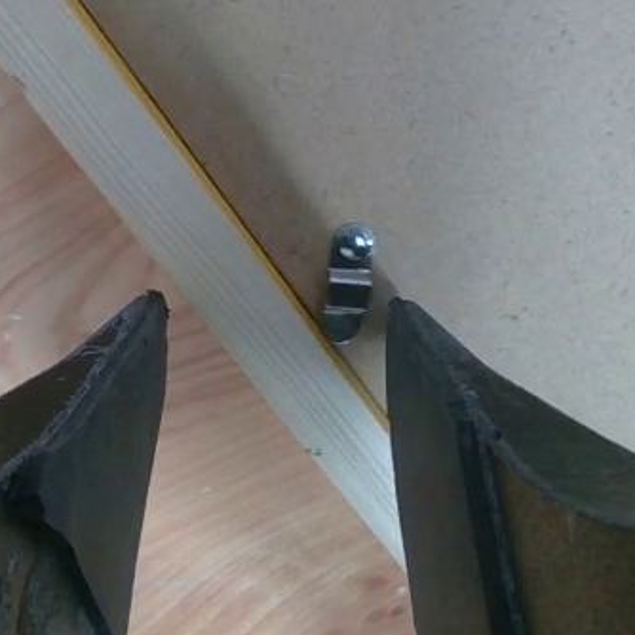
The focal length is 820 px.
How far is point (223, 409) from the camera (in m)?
0.172
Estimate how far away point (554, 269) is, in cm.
16.3
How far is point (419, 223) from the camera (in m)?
0.158
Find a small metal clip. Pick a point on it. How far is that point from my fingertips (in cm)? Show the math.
Where the fingertips would meet: at (273, 316), depth ≈ 14.9 cm
Small metal clip: at (352, 250), depth ≈ 15.6 cm
Forward = object depth - fingertip depth = 15.6 - 14.9 = 0.7 cm
Right of the fingertips ≈ 1.5 cm
Down from the fingertips ≈ -1.2 cm
Distance = √(forward² + right² + down²) = √(0.7² + 1.5² + (-1.2)²) = 2.0 cm
